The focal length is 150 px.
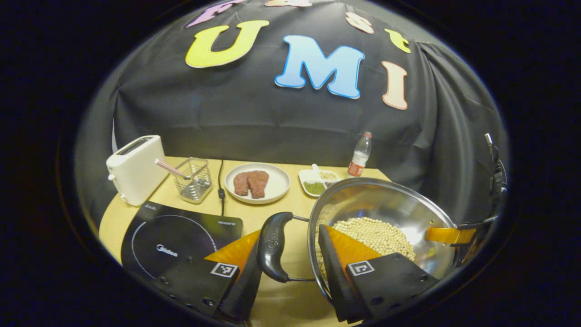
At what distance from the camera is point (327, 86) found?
0.506 metres

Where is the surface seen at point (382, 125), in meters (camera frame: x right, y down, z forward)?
(0.474, -0.240, 0.614)

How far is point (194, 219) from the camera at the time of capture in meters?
0.248

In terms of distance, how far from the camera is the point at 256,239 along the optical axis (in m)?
0.114

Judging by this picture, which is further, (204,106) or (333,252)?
(204,106)

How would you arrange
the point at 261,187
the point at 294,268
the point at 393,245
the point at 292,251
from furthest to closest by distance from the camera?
the point at 261,187 → the point at 292,251 → the point at 294,268 → the point at 393,245

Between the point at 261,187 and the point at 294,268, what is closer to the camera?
the point at 294,268

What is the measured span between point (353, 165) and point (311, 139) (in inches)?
8.70

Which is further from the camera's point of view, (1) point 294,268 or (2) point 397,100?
(2) point 397,100

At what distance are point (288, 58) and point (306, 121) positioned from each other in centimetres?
32.1

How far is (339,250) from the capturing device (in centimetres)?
9.0

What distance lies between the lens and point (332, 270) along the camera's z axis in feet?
0.219

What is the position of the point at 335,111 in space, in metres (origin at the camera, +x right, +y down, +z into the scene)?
(0.195, -0.271, 0.568)

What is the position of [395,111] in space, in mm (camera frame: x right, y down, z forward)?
(563, -337, 578)

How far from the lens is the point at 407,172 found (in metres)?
0.704

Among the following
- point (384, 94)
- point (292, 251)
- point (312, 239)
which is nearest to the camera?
point (312, 239)

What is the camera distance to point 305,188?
1.571 feet

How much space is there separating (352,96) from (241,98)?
1.548 feet

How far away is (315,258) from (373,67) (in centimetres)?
81.1

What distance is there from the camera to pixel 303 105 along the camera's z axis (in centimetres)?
54.3

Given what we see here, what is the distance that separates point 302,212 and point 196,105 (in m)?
0.610

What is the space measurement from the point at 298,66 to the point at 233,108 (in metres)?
0.326

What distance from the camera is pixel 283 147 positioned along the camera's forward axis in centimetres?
62.8
